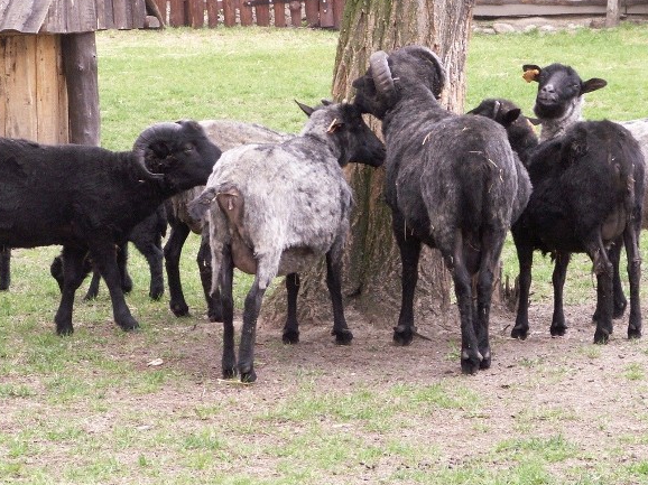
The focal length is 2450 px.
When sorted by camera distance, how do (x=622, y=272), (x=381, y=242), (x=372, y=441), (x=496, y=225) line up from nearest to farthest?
(x=372, y=441), (x=496, y=225), (x=381, y=242), (x=622, y=272)

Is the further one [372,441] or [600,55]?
[600,55]

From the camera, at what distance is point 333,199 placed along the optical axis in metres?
15.1

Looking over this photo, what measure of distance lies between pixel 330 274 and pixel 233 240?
1398 millimetres

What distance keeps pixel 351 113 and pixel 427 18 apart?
1.12m

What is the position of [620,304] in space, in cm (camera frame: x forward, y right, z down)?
(1719, 208, 43)

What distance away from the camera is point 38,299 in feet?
62.5

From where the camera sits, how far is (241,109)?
33.0 meters

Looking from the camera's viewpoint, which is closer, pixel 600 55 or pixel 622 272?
pixel 622 272

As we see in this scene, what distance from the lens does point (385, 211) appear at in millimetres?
16814

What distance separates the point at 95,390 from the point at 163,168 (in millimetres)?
2909

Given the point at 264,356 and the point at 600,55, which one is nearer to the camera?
the point at 264,356

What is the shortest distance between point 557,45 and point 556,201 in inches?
976

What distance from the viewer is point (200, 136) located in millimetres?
16695

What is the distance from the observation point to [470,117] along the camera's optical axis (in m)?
14.8

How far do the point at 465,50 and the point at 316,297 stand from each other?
6.78 feet

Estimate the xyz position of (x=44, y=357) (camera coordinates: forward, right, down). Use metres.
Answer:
(15.39, -1.76, 0.73)

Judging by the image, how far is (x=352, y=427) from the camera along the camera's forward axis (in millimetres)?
12636

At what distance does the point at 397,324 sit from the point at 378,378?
206 cm

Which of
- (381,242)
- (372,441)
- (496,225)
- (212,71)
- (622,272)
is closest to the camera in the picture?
(372,441)

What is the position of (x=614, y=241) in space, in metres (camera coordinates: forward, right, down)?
(16.45, 1.95, -0.01)

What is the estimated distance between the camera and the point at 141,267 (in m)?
21.8

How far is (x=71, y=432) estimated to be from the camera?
40.7ft
